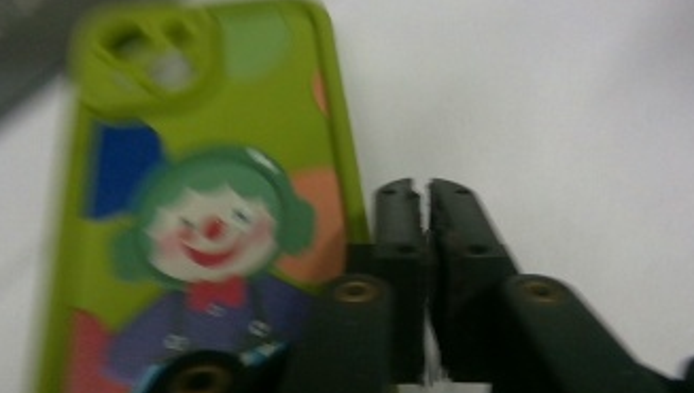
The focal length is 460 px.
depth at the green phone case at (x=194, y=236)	4.4 inches.
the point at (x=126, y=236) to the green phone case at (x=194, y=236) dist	0.6 inches.
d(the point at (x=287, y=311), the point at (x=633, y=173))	4.1 inches.
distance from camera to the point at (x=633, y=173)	5.0 inches.
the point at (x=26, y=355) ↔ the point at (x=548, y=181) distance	5.5 inches.
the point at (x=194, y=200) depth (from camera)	4.6 inches.
